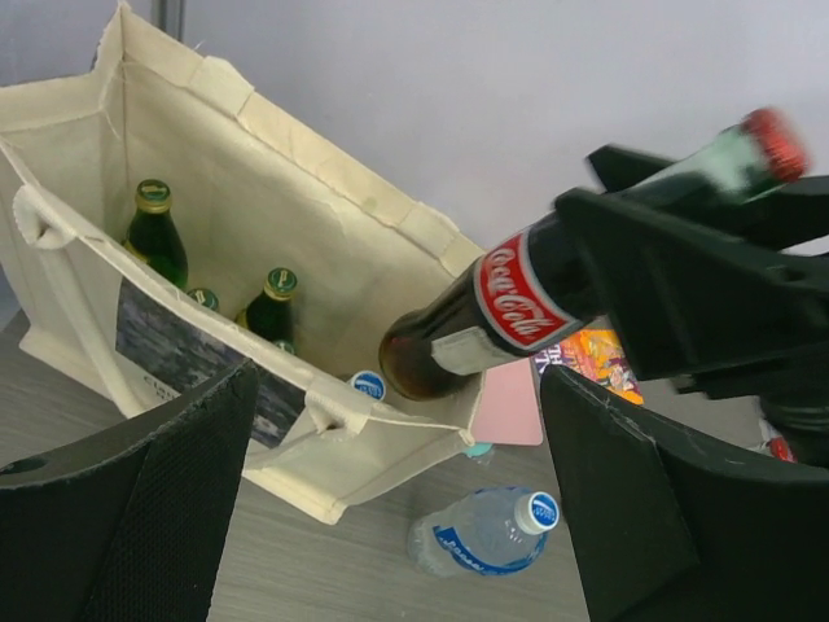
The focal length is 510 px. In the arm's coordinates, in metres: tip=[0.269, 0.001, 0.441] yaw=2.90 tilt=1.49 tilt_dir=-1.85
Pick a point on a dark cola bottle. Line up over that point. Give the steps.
Dark cola bottle: at (525, 297)
Where the gripper would land: (228, 571)
Gap right in the picture ≈ 0.069 m
Gap up in the picture ≈ 0.065 m
Picture right, in the arm's axes = (cos(yaw), sin(yaw)) = (cos(2.90), sin(2.90)) = (-0.971, 0.239)
Picture up, in the arm's axes = (-sin(yaw), cos(yaw)) = (-0.239, -0.971)
Move = gap right × picture right + gap up × picture up = 0.069 × (-0.971, 0.239) + 0.065 × (-0.239, -0.971) = (-0.083, -0.047) m
Goal = tip + move = (0.269, 0.001) + (-0.083, -0.047) = (0.186, -0.046) m
Distance to move = √((-0.083)² + (-0.047)²) = 0.095 m
Lined up before the move (within 0.02 m)? 0.095 ≥ 0.02, so no
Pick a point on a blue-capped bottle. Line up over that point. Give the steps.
Blue-capped bottle: at (490, 534)
Where the gripper would land: (228, 571)
Gap right in the picture ≈ 0.191 m
Gap up in the picture ≈ 0.017 m
Picture right, in the arm's axes = (cos(yaw), sin(yaw)) = (cos(2.90), sin(2.90)) = (-0.971, 0.239)
Picture up, in the arm's axes = (-sin(yaw), cos(yaw)) = (-0.239, -0.971)
Move = gap right × picture right + gap up × picture up = 0.191 × (-0.971, 0.239) + 0.017 × (-0.239, -0.971) = (-0.190, 0.029) m
Goal = tip + move = (0.269, 0.001) + (-0.190, 0.029) = (0.079, 0.030) m
Distance to move = √((-0.190)² + 0.029²) = 0.192 m
Lined up before the move (within 0.02 m)? 0.192 ≥ 0.02, so no
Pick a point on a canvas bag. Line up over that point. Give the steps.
Canvas bag: at (266, 195)
Where the gripper would land: (228, 571)
Gap right in the picture ≈ -0.044 m (as if seen from straight overhead; perspective puts the point's pixel right of the landing spot)
Gap up in the picture ≈ 0.241 m
Picture right, in the arm's axes = (cos(yaw), sin(yaw)) = (cos(2.90), sin(2.90)) = (-0.971, 0.239)
Picture up, in the arm's axes = (-sin(yaw), cos(yaw)) = (-0.239, -0.971)
Move = gap right × picture right + gap up × picture up = -0.044 × (-0.971, 0.239) + 0.241 × (-0.239, -0.971) = (-0.015, -0.245) m
Goal = tip + move = (0.269, 0.001) + (-0.015, -0.245) = (0.254, -0.244) m
Distance to move = √((-0.015)² + (-0.245)²) = 0.245 m
Lined up before the move (within 0.02 m)? 0.245 ≥ 0.02, so no
